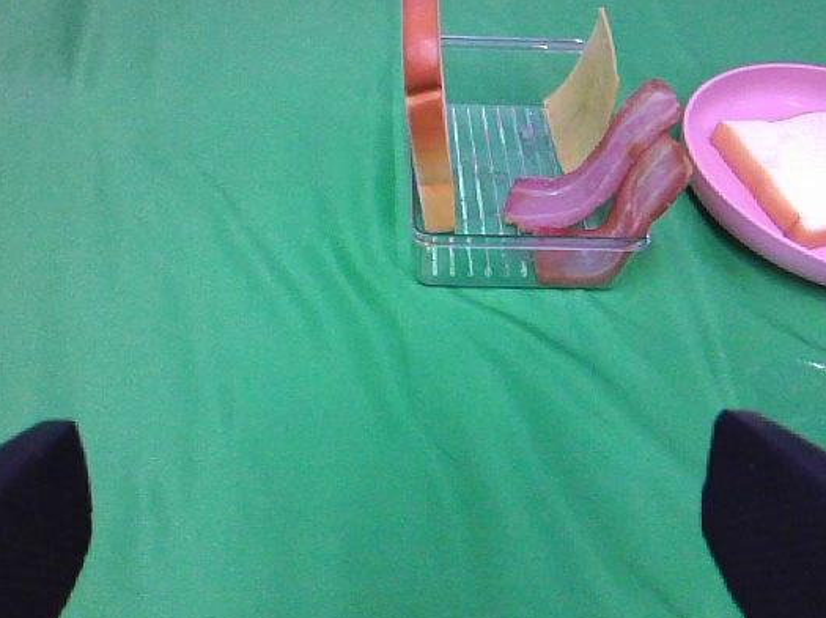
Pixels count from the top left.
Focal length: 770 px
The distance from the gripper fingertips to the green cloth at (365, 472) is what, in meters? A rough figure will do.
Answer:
about 0.27 meters
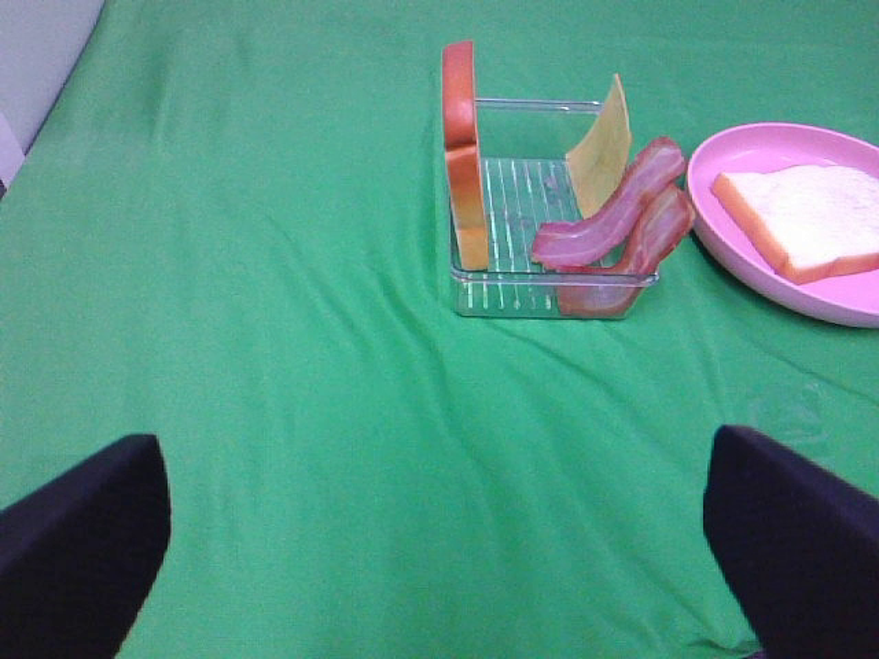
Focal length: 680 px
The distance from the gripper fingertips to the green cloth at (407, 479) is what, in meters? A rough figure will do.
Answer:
about 0.27 meters
